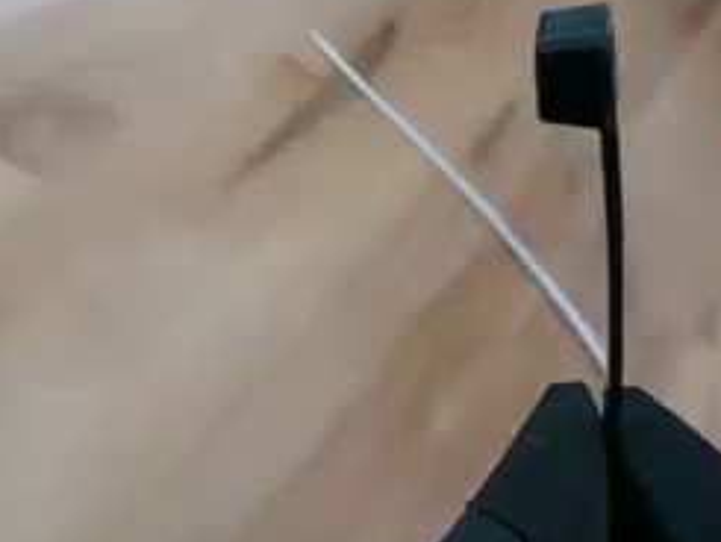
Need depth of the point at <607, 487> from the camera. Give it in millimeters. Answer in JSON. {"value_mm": 75}
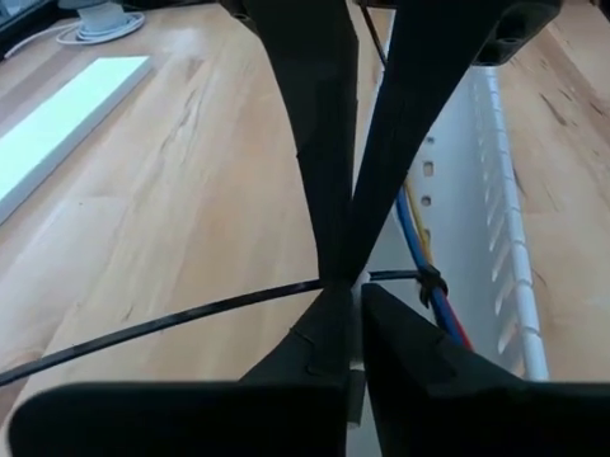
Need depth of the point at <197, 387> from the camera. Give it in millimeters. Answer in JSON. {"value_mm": 36}
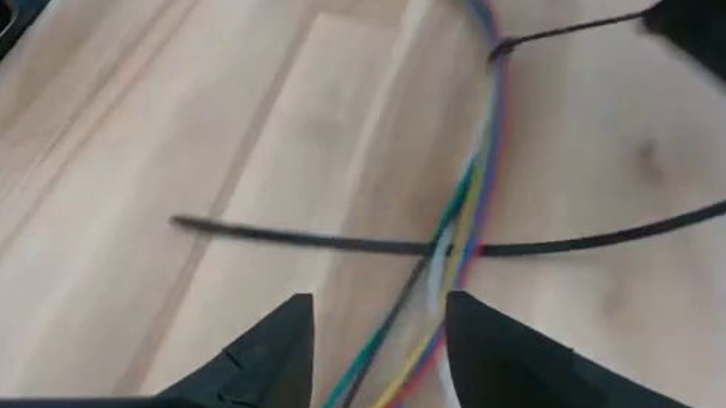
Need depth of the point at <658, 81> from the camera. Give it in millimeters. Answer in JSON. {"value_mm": 253}
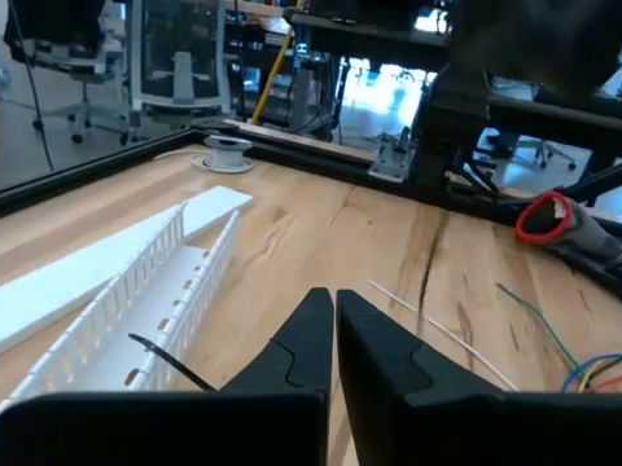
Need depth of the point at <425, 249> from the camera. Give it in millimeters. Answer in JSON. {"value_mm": 468}
